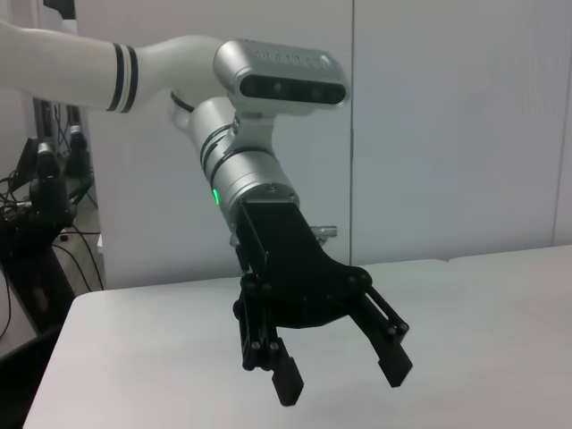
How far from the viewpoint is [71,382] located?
1.859ft

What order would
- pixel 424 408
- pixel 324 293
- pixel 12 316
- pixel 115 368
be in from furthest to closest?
1. pixel 12 316
2. pixel 115 368
3. pixel 424 408
4. pixel 324 293

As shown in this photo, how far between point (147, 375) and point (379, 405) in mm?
245

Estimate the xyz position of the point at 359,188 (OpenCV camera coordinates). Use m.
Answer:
(0.111, -0.046, 0.885)

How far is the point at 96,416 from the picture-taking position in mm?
508

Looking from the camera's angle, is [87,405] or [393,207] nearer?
[87,405]

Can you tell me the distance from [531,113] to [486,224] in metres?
0.200

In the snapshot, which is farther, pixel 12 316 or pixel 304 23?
pixel 12 316

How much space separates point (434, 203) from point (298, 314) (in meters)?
0.628

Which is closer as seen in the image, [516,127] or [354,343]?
[354,343]

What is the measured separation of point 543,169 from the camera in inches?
37.47

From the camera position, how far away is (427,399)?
1.709ft

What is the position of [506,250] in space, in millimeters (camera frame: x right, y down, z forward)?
(386, 62, 982)

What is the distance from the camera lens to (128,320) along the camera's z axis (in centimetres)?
71.5

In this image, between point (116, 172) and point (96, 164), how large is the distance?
3.0 cm

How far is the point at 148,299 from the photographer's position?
0.783 metres

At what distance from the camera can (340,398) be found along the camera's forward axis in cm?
52.7

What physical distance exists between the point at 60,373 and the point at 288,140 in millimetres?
449

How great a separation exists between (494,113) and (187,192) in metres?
0.517

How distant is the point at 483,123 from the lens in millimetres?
901

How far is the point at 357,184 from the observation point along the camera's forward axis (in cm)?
88.2

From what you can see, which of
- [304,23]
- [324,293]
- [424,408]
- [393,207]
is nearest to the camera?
[324,293]

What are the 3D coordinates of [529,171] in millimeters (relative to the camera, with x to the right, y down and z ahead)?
(412, -78, 946)
